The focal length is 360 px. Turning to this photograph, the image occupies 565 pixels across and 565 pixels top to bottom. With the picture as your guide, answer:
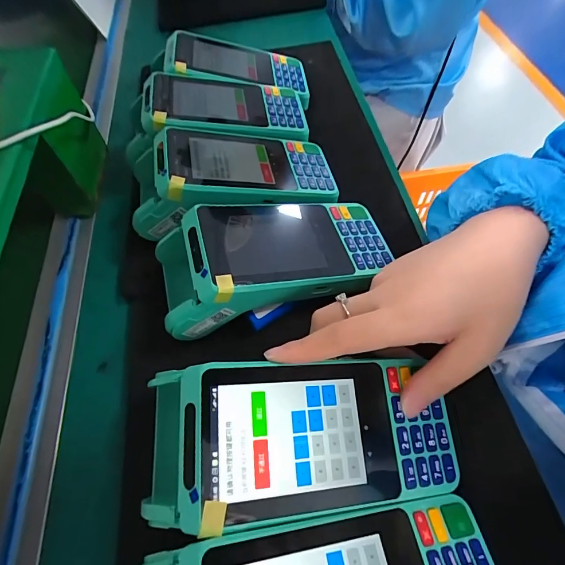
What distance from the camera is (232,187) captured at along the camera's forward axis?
27.8cm

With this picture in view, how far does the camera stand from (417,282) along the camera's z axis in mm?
195

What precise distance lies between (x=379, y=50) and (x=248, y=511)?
67.7 cm

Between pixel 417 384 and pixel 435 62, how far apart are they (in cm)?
61.7

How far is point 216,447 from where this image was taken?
0.173m

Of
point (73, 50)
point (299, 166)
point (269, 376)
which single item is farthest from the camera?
point (73, 50)

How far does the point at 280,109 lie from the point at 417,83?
441 millimetres

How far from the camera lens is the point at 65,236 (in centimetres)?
32.4

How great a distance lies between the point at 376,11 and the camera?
514 mm

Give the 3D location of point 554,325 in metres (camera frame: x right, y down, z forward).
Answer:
(0.158, 0.025, 0.209)

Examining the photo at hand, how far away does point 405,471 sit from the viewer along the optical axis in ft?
0.630

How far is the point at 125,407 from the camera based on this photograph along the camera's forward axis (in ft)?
0.822

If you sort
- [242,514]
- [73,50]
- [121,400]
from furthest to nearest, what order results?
1. [73,50]
2. [121,400]
3. [242,514]

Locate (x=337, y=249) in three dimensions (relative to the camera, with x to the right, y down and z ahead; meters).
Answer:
(0.040, -0.024, 0.263)

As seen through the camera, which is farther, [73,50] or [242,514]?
[73,50]

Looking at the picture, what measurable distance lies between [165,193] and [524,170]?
237 mm

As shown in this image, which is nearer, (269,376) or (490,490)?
(269,376)

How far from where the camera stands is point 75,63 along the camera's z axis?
0.621 metres

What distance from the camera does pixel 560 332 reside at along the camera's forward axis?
20.6 centimetres

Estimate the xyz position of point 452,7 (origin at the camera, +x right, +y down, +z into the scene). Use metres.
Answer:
(0.238, -0.385, 0.506)

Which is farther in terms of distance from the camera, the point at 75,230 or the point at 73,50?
the point at 73,50

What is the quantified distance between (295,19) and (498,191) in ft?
1.571

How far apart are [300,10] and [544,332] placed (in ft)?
1.753
